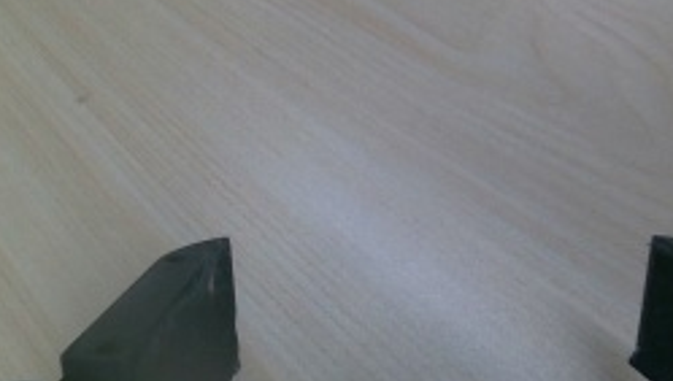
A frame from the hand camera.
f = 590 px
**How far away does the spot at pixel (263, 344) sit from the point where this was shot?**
roughly 12.8 cm

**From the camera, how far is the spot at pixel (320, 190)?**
roughly 14.7 cm

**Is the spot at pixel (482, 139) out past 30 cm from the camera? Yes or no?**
no

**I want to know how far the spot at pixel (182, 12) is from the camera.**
roughly 19.5 cm

